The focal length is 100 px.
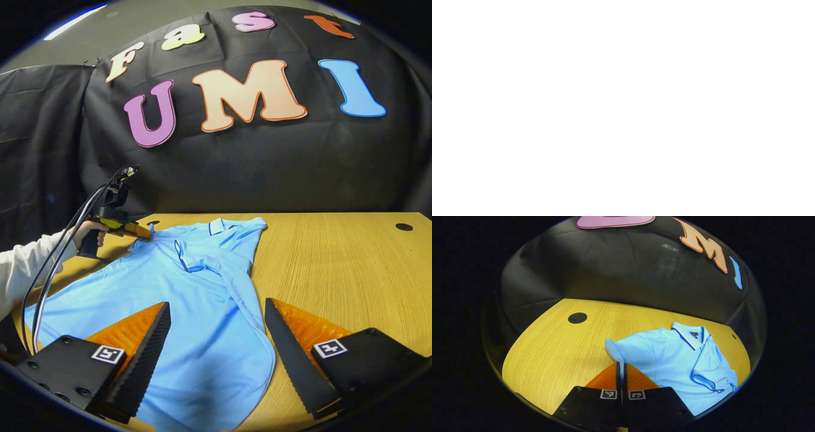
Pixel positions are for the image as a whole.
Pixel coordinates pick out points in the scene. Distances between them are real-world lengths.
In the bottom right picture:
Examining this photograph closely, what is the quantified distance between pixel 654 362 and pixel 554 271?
0.441 metres

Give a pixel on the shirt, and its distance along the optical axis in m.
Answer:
(671, 359), 0.172 m

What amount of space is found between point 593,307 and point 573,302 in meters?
0.100

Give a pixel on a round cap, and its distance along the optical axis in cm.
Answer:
[577,318], 23.7 cm

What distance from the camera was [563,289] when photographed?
28.9 centimetres

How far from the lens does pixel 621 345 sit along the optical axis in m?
0.186

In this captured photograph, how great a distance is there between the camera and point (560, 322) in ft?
0.701

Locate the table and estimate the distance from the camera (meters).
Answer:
[558,347], 0.150 meters

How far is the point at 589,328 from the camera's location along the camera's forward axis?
212mm

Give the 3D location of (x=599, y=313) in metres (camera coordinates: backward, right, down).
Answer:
(-0.272, -0.073, -0.042)

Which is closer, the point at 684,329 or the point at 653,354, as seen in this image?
the point at 653,354

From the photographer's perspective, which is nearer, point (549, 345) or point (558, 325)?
point (549, 345)

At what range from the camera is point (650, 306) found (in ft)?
1.137

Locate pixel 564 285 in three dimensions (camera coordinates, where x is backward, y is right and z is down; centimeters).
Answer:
(-27.7, -22.2, -17.1)

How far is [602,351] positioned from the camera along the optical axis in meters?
0.166

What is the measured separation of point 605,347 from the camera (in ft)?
0.553

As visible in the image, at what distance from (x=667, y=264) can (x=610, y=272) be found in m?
0.188

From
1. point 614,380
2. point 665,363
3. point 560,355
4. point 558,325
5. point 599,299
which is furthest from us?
point 599,299

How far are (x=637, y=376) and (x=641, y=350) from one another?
84 millimetres

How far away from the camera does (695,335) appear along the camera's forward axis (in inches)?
9.69
